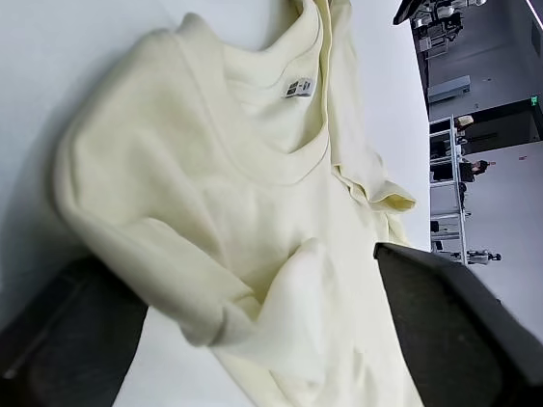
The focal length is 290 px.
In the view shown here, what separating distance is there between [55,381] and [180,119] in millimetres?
70

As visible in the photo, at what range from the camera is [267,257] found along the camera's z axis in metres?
0.126

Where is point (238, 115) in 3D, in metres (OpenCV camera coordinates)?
(-0.013, -0.034, 0.117)

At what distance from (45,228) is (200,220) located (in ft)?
0.125

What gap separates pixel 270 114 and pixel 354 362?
161 millimetres

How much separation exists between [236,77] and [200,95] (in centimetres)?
3.8

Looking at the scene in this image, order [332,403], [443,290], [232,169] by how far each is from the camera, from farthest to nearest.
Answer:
[332,403]
[232,169]
[443,290]

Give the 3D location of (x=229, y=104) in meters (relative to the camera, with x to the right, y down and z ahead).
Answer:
(-0.015, -0.036, 0.110)

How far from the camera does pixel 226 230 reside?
4.16 inches

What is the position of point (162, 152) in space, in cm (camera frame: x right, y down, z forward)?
(-3.0, -1.4, 8.3)

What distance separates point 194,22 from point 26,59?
0.054 m

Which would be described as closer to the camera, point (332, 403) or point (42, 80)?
point (42, 80)

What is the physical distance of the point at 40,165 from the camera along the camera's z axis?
2.70 inches

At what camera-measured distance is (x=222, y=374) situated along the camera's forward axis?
0.346 feet

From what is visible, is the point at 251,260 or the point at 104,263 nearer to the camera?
the point at 104,263

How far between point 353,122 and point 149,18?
0.190 metres

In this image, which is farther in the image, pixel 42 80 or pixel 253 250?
pixel 253 250

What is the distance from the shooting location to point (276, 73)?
0.153 metres

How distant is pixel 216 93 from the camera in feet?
0.336

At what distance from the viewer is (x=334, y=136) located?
8.70 inches

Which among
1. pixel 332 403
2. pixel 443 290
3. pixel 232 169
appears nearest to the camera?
pixel 443 290

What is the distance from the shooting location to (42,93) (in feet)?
0.232

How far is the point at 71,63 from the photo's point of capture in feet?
0.252
